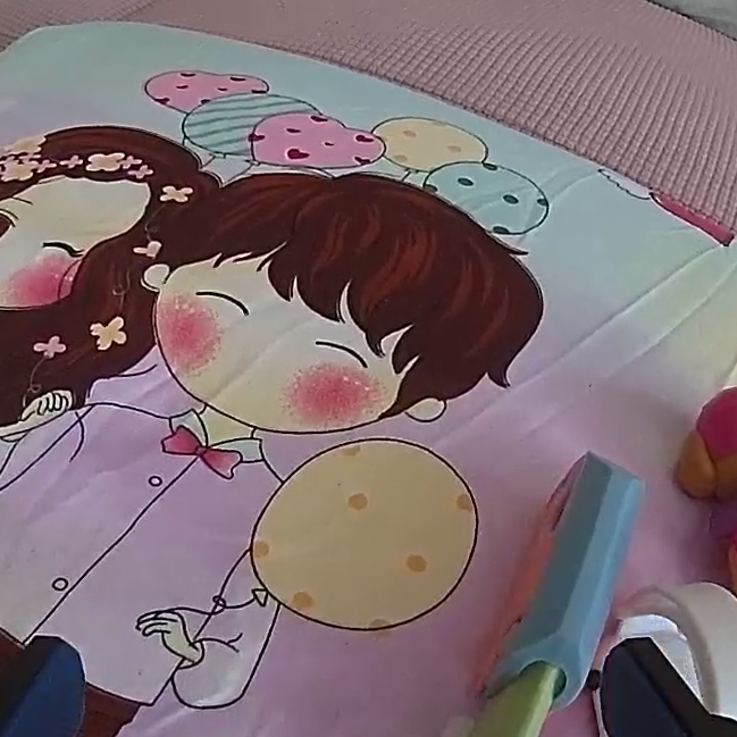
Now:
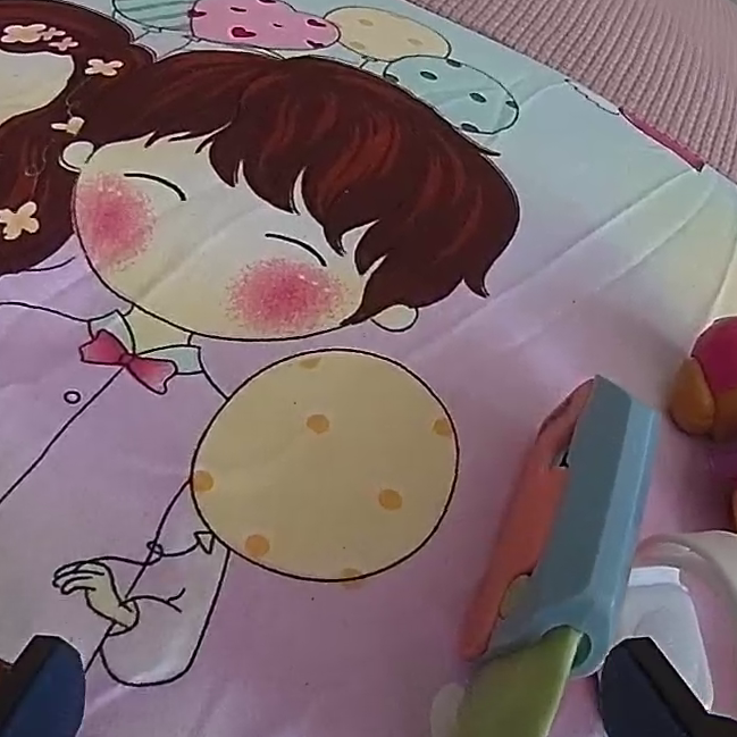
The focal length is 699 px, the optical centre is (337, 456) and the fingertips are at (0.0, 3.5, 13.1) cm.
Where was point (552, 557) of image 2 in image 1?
[536, 606]
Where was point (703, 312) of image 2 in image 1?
[717, 384]
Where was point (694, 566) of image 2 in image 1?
[674, 614]
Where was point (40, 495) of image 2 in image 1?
[128, 558]
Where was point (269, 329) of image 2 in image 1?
[319, 423]
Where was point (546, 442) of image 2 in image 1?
[550, 511]
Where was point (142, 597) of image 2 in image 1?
[207, 639]
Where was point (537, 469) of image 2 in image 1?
[540, 535]
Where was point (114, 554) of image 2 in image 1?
[186, 605]
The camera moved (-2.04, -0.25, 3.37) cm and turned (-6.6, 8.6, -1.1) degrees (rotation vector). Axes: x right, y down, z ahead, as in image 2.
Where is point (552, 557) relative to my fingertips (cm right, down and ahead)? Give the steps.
In image 1: (536, 606)
Lens distortion: small
Without the rotation = (536, 606) rotated by (6.6, -8.6, 1.1) degrees = (422, 523)
Parallax in x = 422 − 552 = -130 px
Pixels from centre = 422 − 337 = 85 px
Depth = (focal length × move right − pixels from centre × move ahead) ÷ parallax = (699 × (-2.04) − 85 × 3.37) ÷ (-130) = (-1425.96 − 286.45) ÷ (-130) = -1712.41 ÷ (-130) = 13.2 cm
Right of the camera ≈ 4.2 cm
Down from the camera ≈ 2.0 cm
Offset = (right, down, depth) − fingertips = (4.2, 2.0, 13.2) − (0.0, 3.5, 13.1) = (4.2, -1.5, 0.1) cm
If I closed now, would that point be between the fingertips? maybe
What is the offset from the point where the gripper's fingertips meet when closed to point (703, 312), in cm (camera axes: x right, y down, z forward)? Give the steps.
In image 1: (717, 384)
Lens distortion: significant, but it mostly cancels in the depth
Without the rotation = (717, 384) rotated by (6.6, -8.6, 1.1) degrees = (598, 315)
Parallax in x = 598 − 703 = -105 px
Pixels from centre = 598 − 337 = 261 px
Depth = (focal length × move right − pixels from centre × move ahead) ÷ parallax = (699 × (-2.04) − 261 × 3.37) ÷ (-105) = (-1425.96 − 879.57) ÷ (-105) = -2305.53 ÷ (-105) = 22.0 cm
Right of the camera ≈ 13.0 cm
Down from the camera ≈ -5.1 cm
Offset = (right, down, depth) − fingertips = (13.0, -5.1, 22.0) − (0.0, 3.5, 13.1) = (13.0, -8.6, 8.9) cm
If I closed now, would that point be between the fingertips? no
